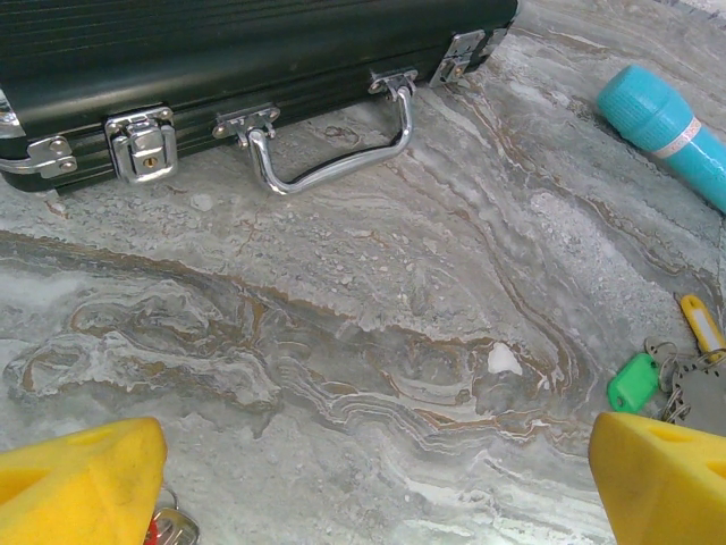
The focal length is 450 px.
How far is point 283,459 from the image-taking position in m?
0.19

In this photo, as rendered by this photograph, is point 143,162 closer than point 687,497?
No

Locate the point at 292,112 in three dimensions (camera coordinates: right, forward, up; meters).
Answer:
(-0.041, 0.237, 0.086)

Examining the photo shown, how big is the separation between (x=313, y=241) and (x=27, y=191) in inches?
4.92

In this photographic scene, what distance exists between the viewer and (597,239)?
30.4 centimetres

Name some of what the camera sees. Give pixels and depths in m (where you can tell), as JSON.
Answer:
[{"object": "red key", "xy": [151, 531]}, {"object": "metal handle", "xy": [329, 159], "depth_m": 0.258}]

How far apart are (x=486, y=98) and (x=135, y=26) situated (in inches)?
9.30

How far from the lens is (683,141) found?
330 mm

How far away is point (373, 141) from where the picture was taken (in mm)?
274

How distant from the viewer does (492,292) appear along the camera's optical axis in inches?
10.19

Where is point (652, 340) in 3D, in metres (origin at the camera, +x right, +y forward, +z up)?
(0.183, 0.284, -0.043)

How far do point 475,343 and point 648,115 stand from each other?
233mm

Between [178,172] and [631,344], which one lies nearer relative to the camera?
[178,172]

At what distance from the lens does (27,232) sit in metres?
0.19

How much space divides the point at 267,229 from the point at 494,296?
0.13 metres

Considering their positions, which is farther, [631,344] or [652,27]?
[652,27]

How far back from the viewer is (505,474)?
0.717 ft

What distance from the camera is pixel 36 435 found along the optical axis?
0.17m
